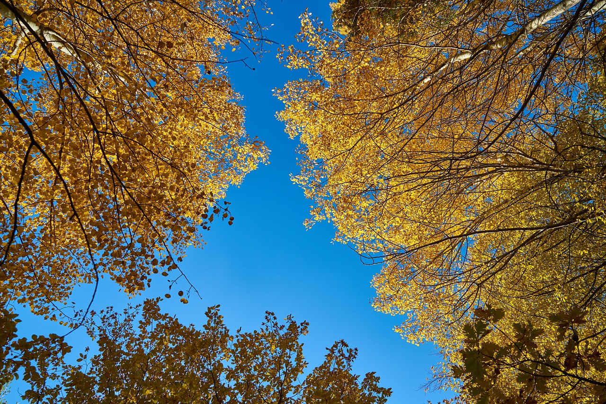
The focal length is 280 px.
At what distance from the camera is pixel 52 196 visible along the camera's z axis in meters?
3.11

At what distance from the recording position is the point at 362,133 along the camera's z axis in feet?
22.9

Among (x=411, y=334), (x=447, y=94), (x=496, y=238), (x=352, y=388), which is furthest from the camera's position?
(x=411, y=334)

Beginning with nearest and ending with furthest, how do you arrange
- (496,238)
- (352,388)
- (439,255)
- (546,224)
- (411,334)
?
(439,255), (352,388), (546,224), (496,238), (411,334)

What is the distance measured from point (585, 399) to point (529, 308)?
192cm

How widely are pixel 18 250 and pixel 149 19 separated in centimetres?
507

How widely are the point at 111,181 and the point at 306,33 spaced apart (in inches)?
227

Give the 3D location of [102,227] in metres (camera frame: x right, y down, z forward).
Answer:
(-2.13, 0.27, 3.04)

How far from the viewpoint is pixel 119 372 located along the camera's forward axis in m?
5.04

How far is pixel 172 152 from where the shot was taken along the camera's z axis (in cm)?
466

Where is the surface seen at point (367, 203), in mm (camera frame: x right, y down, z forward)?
(1695, 38, 7523)

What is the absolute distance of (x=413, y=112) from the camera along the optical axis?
8.11 m

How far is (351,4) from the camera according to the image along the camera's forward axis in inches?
345

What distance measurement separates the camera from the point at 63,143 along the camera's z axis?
312 cm

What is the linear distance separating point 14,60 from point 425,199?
5333mm

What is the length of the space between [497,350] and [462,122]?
5.97 meters

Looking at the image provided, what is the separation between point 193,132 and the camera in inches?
252

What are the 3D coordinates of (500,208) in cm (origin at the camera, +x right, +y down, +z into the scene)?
(425, 13, 612)

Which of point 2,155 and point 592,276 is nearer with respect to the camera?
point 2,155

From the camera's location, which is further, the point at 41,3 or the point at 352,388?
the point at 352,388

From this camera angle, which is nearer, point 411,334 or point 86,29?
point 86,29

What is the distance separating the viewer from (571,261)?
18.3 feet

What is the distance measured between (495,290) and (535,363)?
5.47 meters
